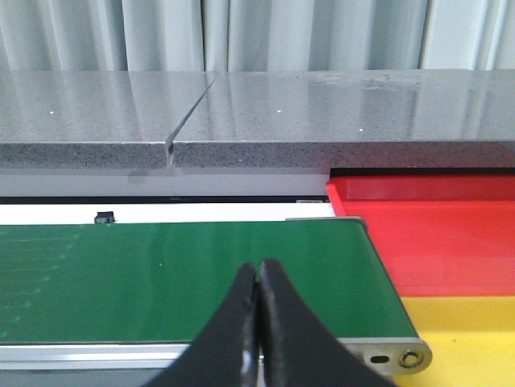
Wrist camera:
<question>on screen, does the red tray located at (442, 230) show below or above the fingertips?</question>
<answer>Above.</answer>
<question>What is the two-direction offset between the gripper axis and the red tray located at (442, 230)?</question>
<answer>23 cm to the right, 15 cm down.</answer>
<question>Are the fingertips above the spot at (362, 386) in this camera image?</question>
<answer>Yes.</answer>
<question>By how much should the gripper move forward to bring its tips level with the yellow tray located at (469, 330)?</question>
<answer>Around 17 cm.</answer>
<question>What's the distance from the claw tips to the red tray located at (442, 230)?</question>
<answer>Around 43 cm.</answer>
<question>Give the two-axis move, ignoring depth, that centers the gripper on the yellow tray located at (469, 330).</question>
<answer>18 cm to the right, 16 cm down.</answer>
